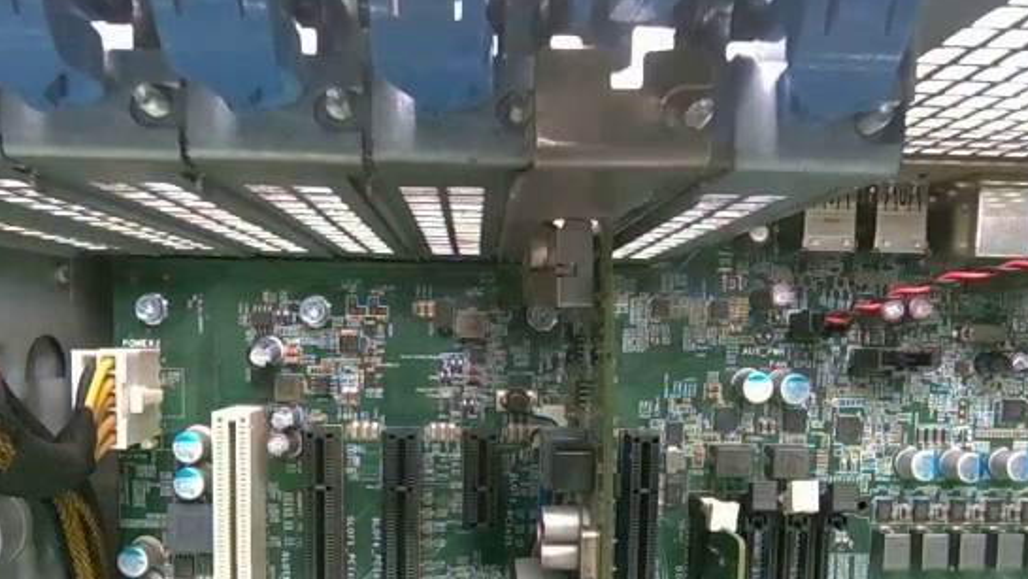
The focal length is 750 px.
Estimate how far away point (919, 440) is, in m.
0.199
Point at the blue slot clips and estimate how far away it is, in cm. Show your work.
Location: (432, 17)
Edge pixels: (370, 26), (484, 16)
Size in pixels = √((484 - 370)² + (26 - 16)²) = 114 px
True size ≈ 1.1 cm
Depth = focal length × true size / size in pixels = 750 × 1.1 / 114 = 7.2 cm
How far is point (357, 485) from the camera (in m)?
0.194
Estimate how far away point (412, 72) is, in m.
0.074
